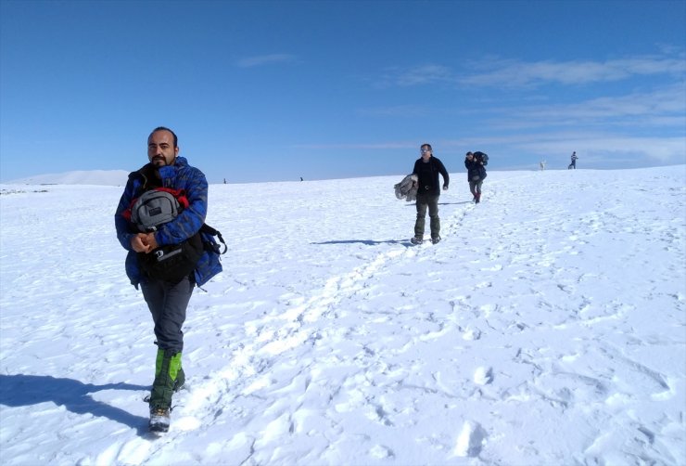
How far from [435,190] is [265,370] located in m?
6.96

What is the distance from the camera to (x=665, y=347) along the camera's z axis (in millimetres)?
4480

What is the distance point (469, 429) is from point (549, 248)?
277 inches

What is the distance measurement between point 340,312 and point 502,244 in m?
5.37

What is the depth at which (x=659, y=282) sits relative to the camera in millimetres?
6566

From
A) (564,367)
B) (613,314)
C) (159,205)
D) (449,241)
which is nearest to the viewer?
(159,205)

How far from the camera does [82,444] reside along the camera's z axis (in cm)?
347

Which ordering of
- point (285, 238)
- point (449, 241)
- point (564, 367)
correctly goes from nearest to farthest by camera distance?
point (564, 367)
point (449, 241)
point (285, 238)

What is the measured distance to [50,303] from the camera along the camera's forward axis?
26.1 ft

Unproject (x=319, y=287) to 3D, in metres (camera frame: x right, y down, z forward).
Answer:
(-0.42, 0.96, 7.58)

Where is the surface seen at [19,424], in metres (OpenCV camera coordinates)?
(-2.95, 1.75, 3.91)

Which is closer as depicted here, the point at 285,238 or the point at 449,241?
the point at 449,241

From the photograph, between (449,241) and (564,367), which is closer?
(564,367)

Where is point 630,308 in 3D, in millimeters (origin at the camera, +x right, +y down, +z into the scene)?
(3740, 982, 5570)

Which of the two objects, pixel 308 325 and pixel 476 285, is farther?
pixel 476 285

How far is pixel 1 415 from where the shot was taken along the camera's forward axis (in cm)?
410

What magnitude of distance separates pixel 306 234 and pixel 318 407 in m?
10.0

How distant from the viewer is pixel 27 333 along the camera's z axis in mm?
6422

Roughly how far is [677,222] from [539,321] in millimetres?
8282

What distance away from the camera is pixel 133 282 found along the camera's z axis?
3.58 metres

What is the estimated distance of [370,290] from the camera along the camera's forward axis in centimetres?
725

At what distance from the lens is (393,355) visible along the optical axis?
4.70 m

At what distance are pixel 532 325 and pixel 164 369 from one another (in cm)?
415
